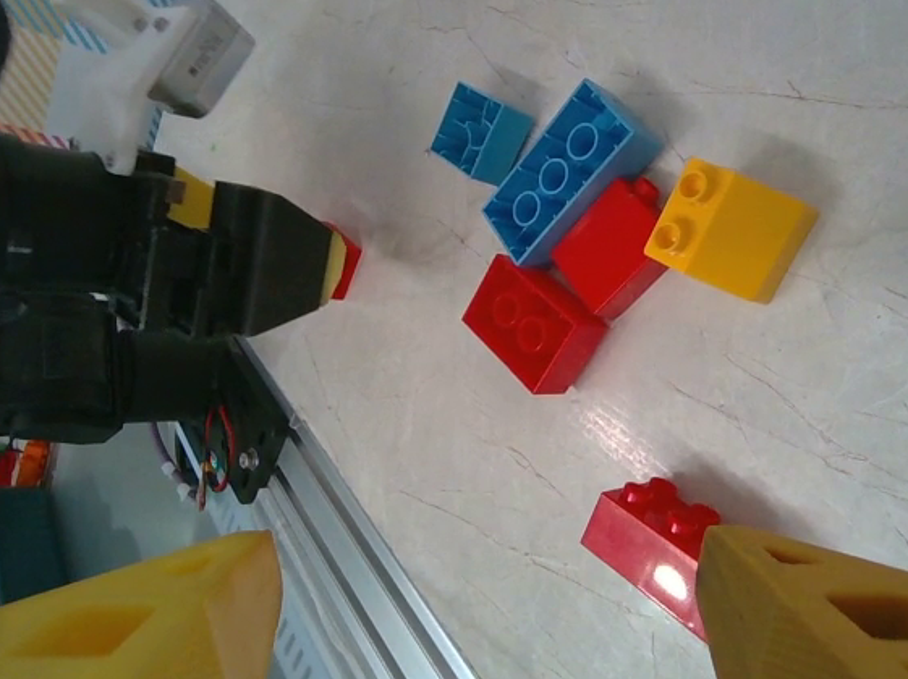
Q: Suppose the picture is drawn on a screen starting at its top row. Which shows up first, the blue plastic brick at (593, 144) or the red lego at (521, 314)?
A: the blue plastic brick
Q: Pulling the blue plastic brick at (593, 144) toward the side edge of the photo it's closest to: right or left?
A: right
